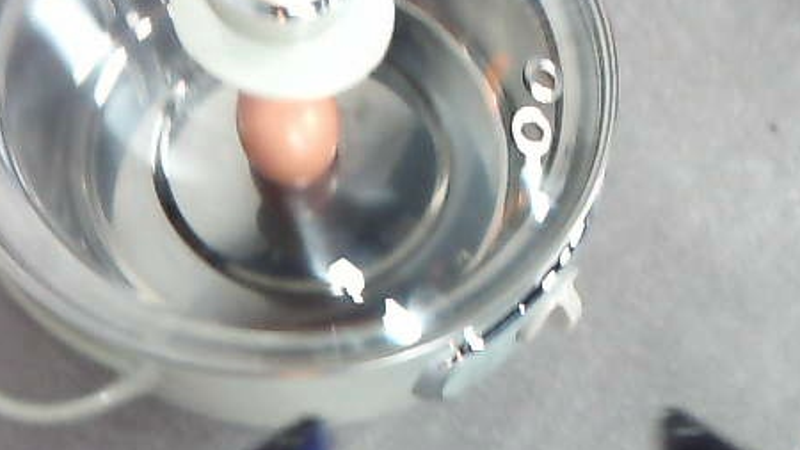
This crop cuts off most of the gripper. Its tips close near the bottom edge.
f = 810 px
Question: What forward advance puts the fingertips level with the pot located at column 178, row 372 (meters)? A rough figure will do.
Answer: 0.12 m

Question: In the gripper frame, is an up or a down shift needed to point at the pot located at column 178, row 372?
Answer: down

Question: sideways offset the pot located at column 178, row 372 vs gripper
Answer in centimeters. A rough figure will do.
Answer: left 10 cm

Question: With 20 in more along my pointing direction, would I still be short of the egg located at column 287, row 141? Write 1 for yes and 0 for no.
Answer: 0

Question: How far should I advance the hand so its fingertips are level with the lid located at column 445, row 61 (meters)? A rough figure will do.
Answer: 0.29 m

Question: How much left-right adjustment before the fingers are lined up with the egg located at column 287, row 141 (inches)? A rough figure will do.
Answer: left 3 in

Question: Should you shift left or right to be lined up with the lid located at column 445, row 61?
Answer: left

